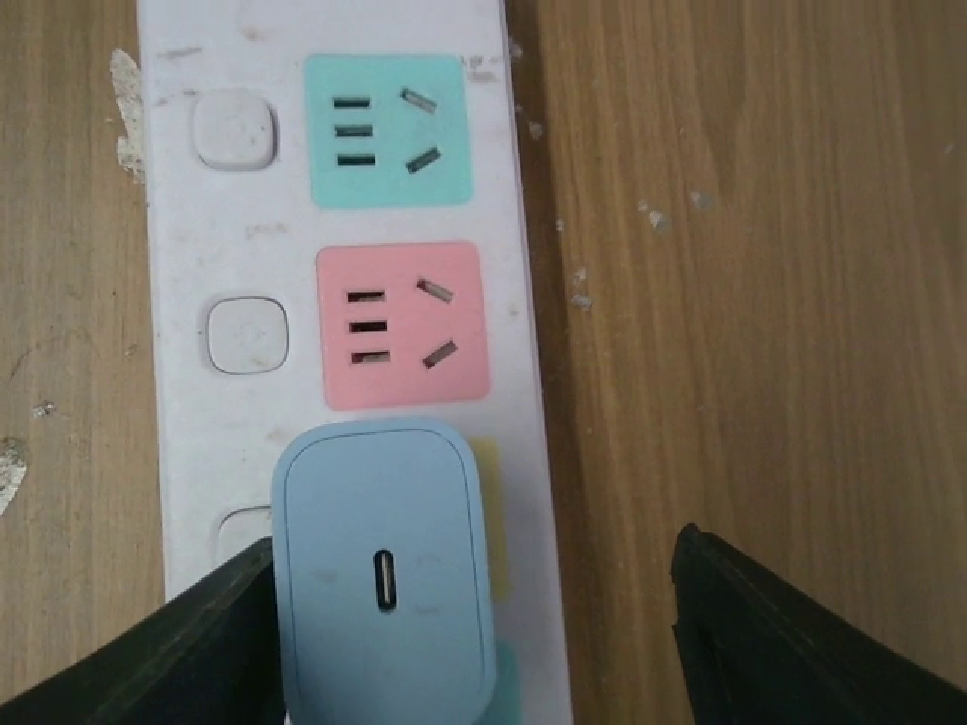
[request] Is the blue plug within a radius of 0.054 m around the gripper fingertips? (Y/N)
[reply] Y.
